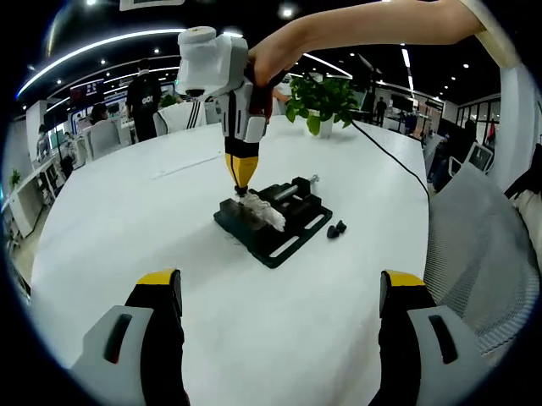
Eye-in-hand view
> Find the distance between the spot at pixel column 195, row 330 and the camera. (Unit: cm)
12.5 centimetres
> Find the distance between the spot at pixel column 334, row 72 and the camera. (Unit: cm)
451.9 centimetres
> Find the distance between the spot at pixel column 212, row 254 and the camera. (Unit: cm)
21.5 centimetres
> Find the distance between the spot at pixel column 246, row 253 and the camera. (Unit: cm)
22.1 centimetres
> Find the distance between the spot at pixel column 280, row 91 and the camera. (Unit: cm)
158.9 centimetres
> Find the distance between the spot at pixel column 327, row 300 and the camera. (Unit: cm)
16.5 centimetres
